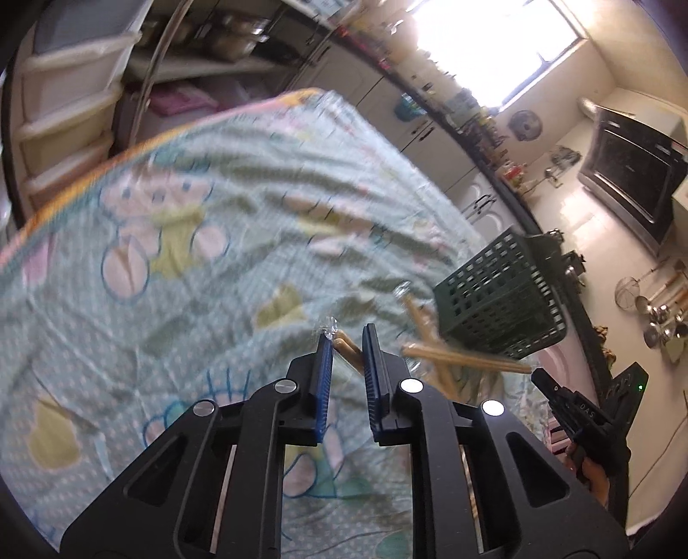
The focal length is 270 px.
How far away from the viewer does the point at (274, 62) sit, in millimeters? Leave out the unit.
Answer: 1012
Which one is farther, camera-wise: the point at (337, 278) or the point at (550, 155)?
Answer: point at (550, 155)
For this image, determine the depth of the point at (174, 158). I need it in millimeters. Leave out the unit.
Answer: 155
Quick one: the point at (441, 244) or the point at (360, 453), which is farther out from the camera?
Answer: point at (441, 244)
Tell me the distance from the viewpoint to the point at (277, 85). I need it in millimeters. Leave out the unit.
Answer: 1271
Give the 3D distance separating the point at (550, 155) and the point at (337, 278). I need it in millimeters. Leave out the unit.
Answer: 2457
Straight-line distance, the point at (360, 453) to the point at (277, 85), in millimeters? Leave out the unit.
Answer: 1735
